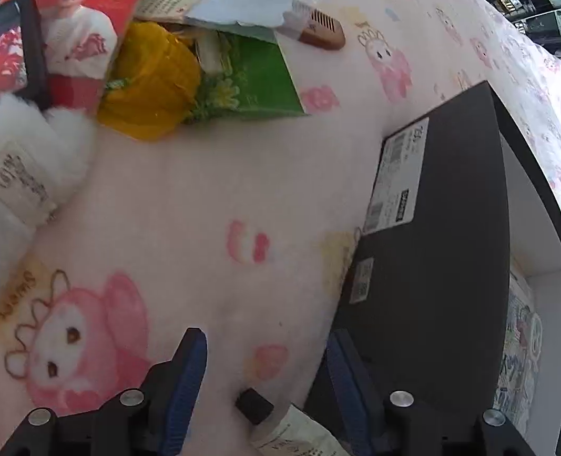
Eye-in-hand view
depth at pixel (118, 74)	5 inches
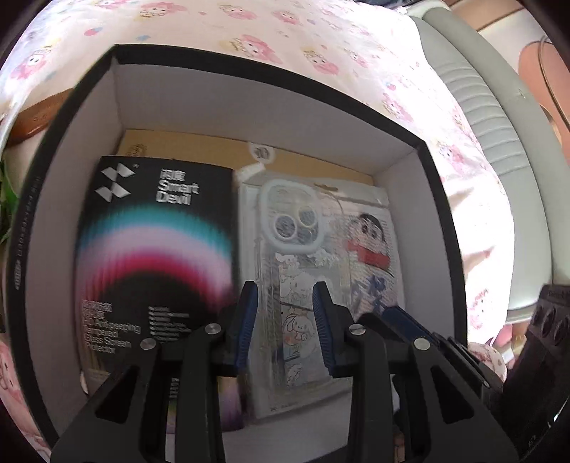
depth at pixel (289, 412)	5 inches
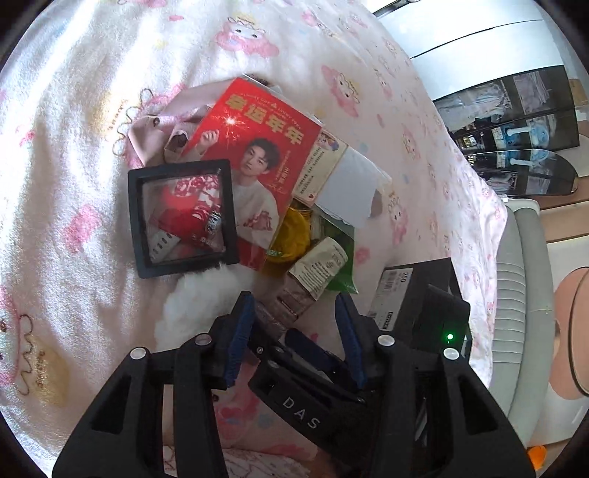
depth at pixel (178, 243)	6 inches
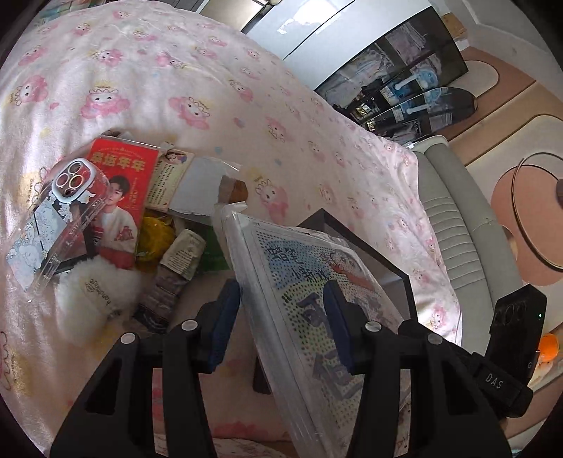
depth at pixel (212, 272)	10 inches
